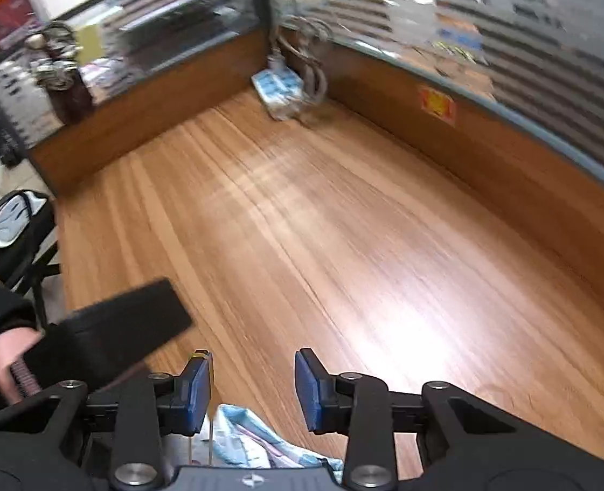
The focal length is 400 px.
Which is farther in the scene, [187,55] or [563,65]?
[187,55]

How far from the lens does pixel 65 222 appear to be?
71.2 cm

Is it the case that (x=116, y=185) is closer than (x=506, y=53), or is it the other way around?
(x=506, y=53)

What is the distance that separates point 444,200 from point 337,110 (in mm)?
311

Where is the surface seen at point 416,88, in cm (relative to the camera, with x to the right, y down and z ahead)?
(17.2, -23.0, 54.2)

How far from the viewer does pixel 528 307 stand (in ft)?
1.38

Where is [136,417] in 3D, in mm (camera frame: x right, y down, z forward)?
(-33, 34, 70)

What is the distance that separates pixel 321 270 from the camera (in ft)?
1.71

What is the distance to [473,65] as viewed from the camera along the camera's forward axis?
0.43 metres

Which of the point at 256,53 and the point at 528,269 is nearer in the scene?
the point at 528,269

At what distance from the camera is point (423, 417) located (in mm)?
86

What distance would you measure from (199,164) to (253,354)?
1.339ft

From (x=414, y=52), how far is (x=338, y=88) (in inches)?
9.56

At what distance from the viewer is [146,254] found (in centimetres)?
60.1

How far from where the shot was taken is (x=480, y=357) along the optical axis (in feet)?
1.31

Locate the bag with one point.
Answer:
[260,445]

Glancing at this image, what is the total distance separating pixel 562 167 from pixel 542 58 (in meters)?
0.12

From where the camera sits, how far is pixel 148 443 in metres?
0.06
